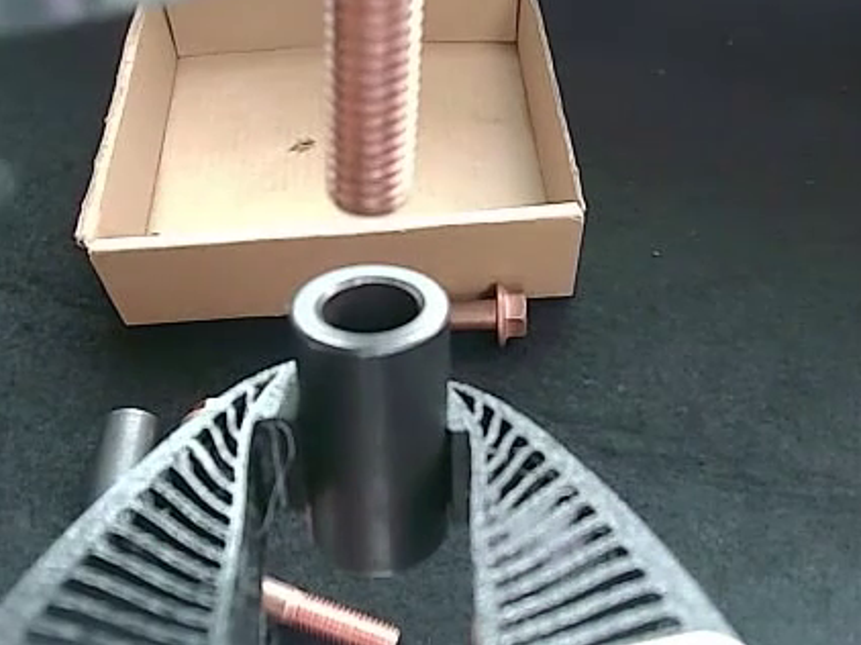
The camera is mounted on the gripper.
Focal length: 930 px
A grasp on the dark sleeve requires a jaw opening of about 0.019m.
Measured along its longest side, the dark sleeve is about 0.041m.
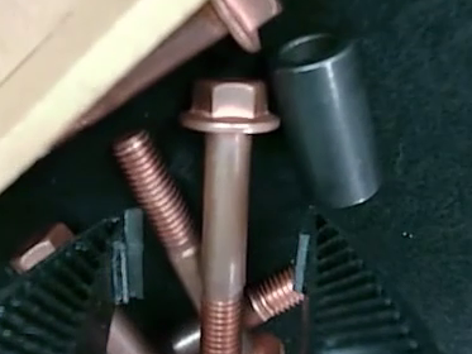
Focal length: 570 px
A grasp on the dark loose sleeve requires a jaw opening of about 0.018m.
Measured along its longest side, the dark loose sleeve is about 0.039m.
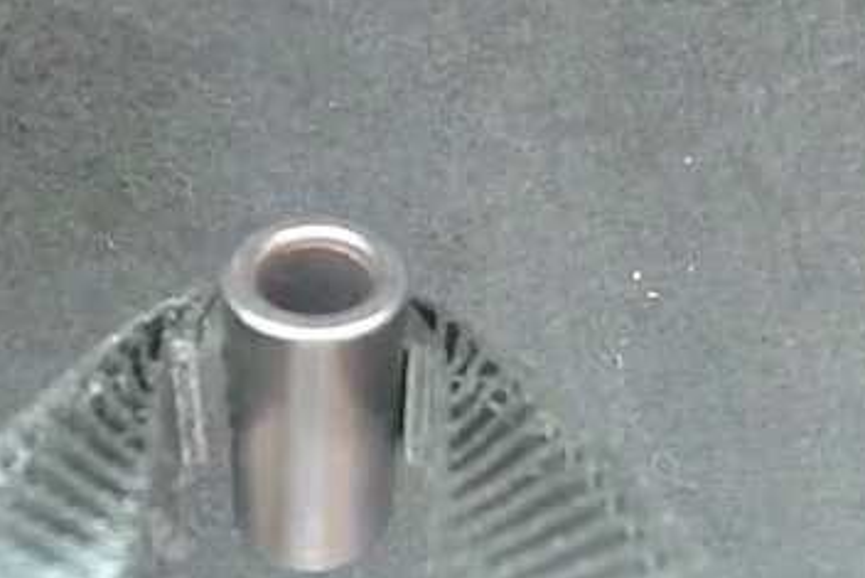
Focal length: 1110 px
A grasp on the upright sleeve requires a jaw opening of about 0.019m.
Measured along its longest side, the upright sleeve is about 0.041m.
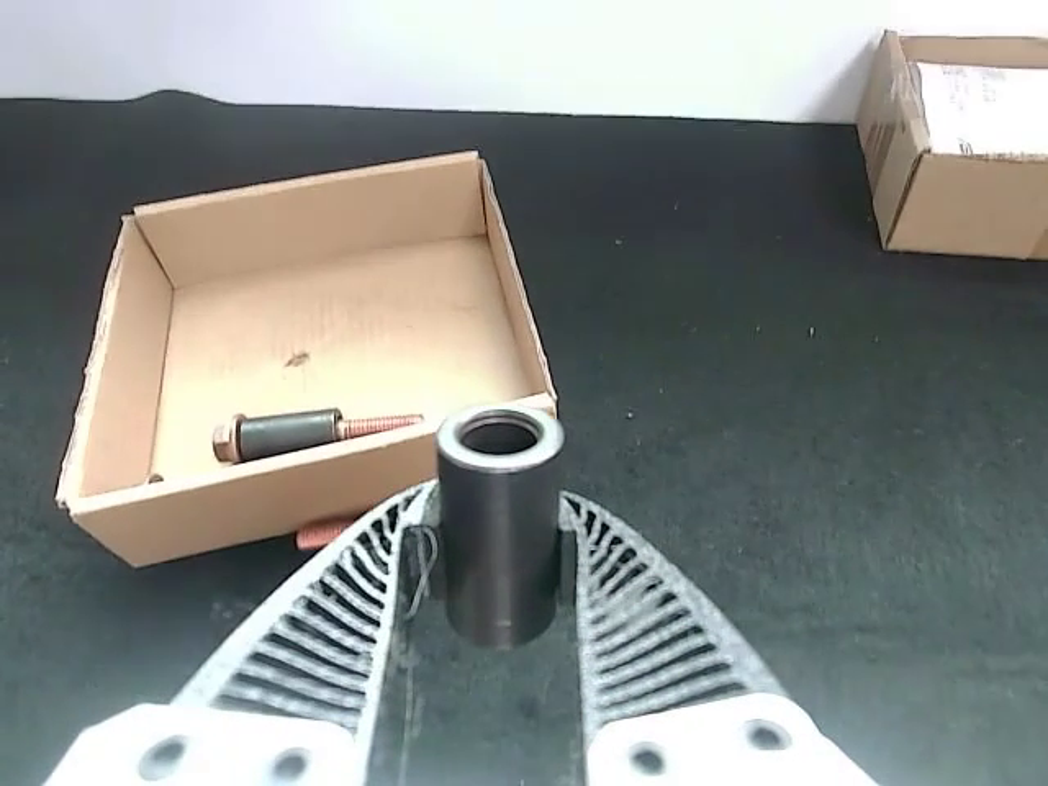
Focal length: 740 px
A grasp on the black cylindrical sleeve requires a jaw opening of about 0.018m.
Measured along its longest side, the black cylindrical sleeve is about 0.040m.
